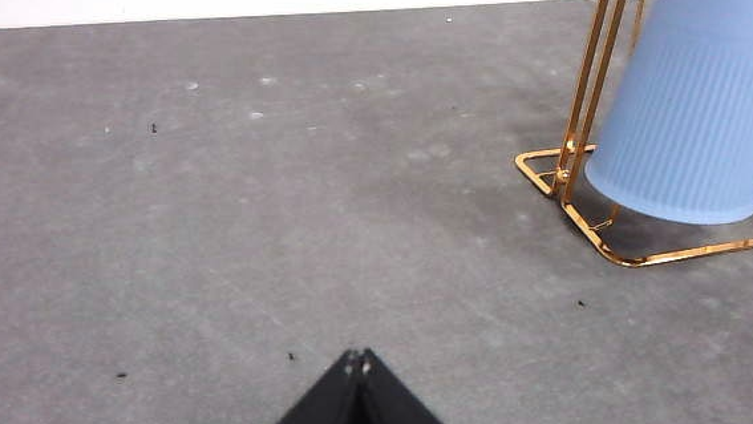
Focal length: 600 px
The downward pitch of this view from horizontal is 33 deg.
